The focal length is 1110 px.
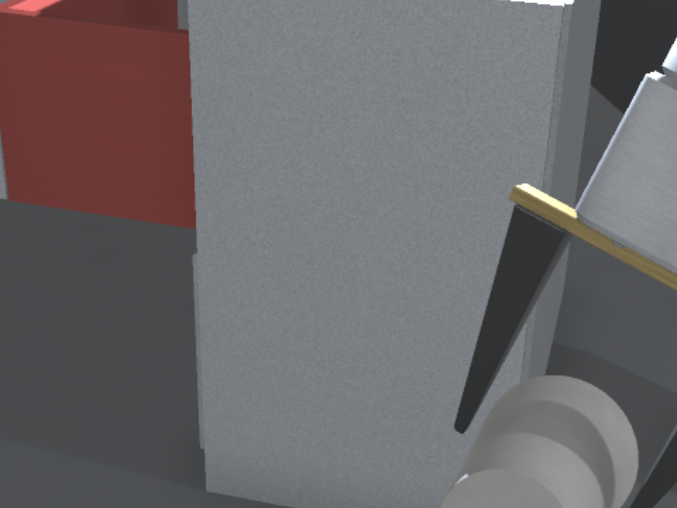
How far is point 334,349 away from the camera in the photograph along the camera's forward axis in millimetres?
609

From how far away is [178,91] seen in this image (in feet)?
1.939

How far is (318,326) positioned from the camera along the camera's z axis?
0.605m

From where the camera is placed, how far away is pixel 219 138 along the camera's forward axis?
57.2cm

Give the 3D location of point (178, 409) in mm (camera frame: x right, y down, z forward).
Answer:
(-107, 104, 754)

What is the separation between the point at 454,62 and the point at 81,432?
368mm

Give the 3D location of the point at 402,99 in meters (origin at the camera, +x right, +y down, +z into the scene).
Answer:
(0.031, -0.075, 0.534)

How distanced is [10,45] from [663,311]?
0.543 metres

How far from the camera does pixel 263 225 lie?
58.7 centimetres

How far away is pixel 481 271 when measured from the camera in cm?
56.3

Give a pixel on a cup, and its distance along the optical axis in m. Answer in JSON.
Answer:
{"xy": [538, 483], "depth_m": 0.396}

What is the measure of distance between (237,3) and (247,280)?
0.151 m

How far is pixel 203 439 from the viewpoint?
0.689 m

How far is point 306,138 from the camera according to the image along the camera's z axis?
1.830 ft
